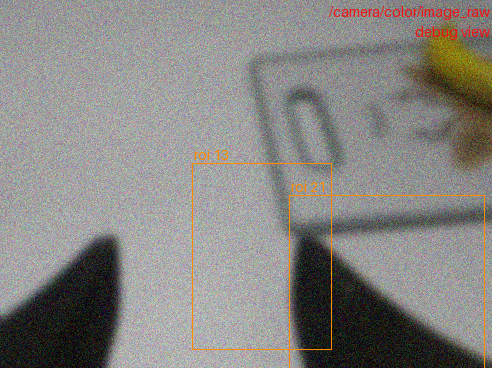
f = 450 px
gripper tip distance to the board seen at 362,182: 31 cm
